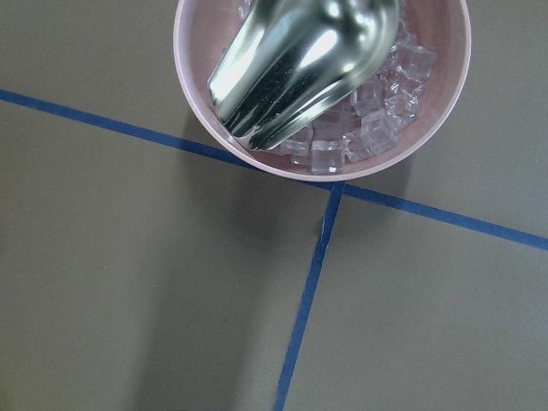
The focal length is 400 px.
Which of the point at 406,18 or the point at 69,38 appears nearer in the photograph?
the point at 406,18

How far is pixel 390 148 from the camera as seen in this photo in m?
0.30

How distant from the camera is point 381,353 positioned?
1.110ft

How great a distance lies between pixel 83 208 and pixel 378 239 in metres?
0.27

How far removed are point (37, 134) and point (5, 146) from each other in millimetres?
32

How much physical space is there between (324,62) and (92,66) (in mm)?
226

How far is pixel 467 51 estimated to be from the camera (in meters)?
0.26

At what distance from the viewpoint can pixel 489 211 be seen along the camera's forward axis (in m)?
0.35

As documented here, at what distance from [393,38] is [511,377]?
29.3cm

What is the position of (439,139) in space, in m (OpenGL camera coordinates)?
(0.147, 0.058, -0.353)

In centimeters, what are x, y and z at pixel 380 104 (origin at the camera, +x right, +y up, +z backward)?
(8.2, 7.7, -30.6)

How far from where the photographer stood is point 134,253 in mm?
353

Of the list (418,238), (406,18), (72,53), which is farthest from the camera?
(72,53)

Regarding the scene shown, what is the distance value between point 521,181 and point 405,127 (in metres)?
0.13

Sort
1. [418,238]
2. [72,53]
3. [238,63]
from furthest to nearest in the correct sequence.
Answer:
[72,53], [418,238], [238,63]

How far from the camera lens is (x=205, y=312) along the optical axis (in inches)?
13.63

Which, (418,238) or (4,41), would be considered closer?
(418,238)

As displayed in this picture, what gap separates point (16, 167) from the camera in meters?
0.36

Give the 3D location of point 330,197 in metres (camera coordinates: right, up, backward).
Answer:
(0.049, 0.006, -0.352)

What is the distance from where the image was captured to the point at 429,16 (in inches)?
11.77

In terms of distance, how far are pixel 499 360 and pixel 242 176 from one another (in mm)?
271

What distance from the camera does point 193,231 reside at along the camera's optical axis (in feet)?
1.16

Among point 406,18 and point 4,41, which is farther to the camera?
point 4,41
